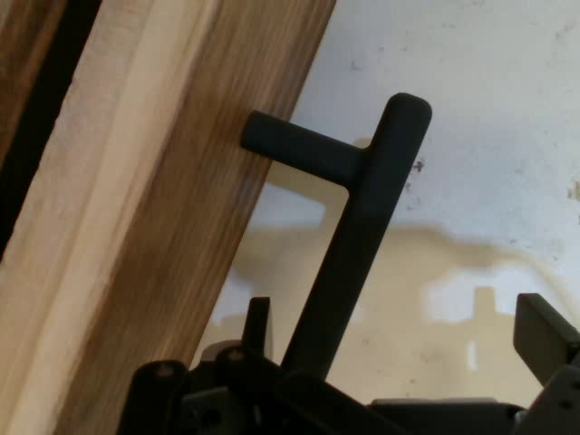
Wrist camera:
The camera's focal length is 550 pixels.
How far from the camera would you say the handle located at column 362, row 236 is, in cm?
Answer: About 17 centimeters
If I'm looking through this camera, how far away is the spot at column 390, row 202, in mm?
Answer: About 170 millimeters
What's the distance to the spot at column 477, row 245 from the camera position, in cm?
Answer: About 23 centimeters
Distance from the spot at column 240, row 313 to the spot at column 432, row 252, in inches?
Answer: About 4 inches
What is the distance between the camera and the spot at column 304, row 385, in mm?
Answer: About 108 millimeters
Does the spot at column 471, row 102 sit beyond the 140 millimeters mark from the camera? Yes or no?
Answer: Yes
